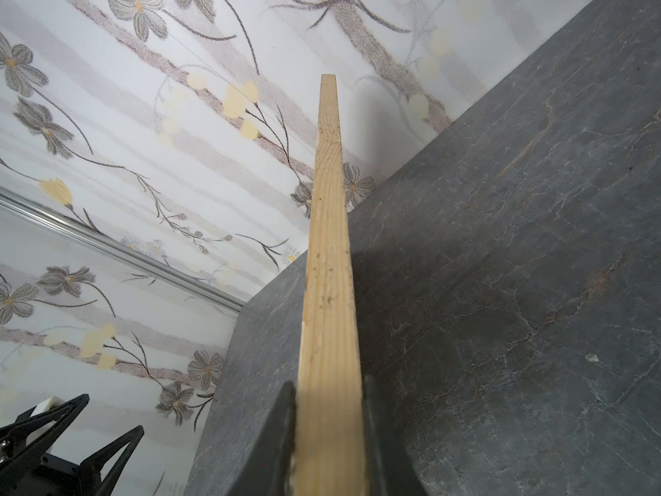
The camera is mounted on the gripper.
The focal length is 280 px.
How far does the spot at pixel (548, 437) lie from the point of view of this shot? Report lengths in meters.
Somewhere near 0.214 m.
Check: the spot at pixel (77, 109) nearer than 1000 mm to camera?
Yes
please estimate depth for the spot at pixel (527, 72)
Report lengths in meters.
It's roughly 0.400 m from the lens.
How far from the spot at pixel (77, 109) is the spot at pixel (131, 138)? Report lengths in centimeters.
About 10.3 cm apart.
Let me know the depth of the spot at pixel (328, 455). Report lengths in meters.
Depth: 0.076 m.
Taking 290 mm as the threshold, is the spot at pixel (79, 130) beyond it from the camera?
Yes
